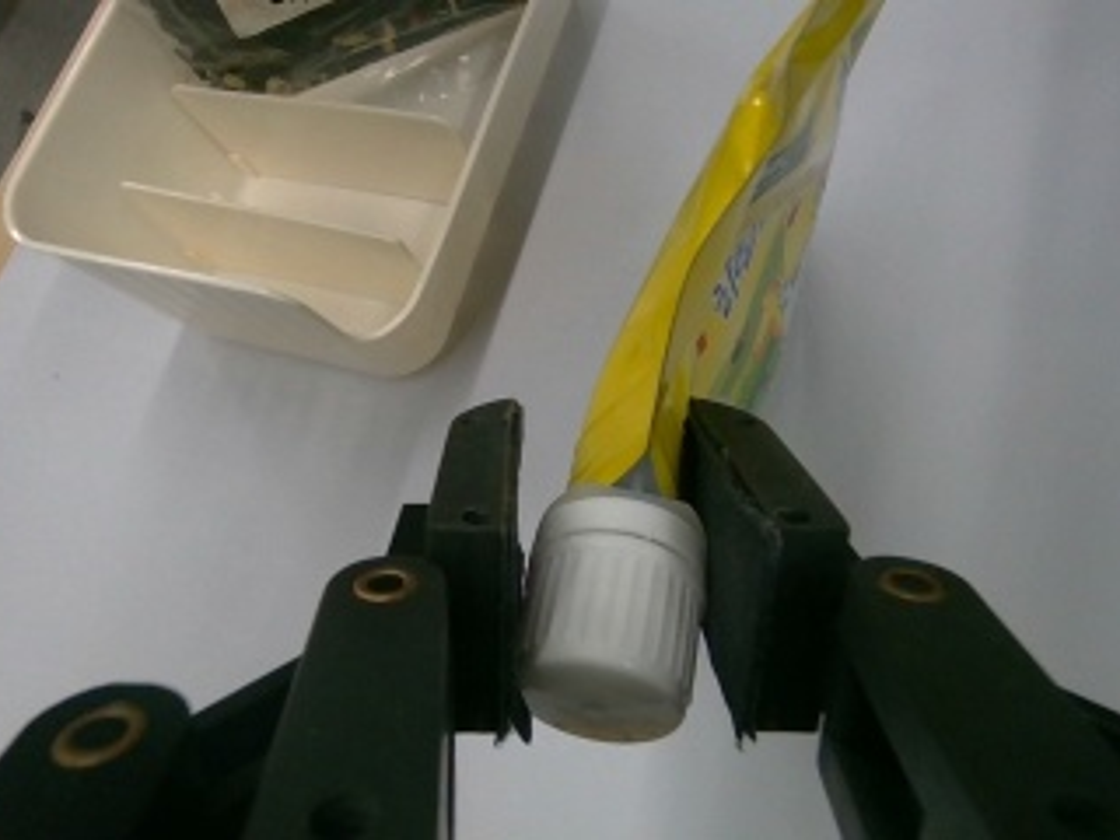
The estimate for the length of the white screw cap is 2.8cm.
The white screw cap is roughly 1.9cm across.
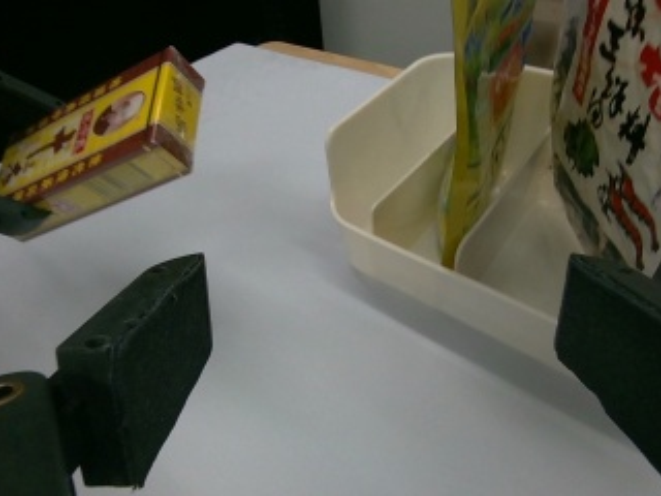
The estimate for the length of the box at (110, 145) is 10.2cm.
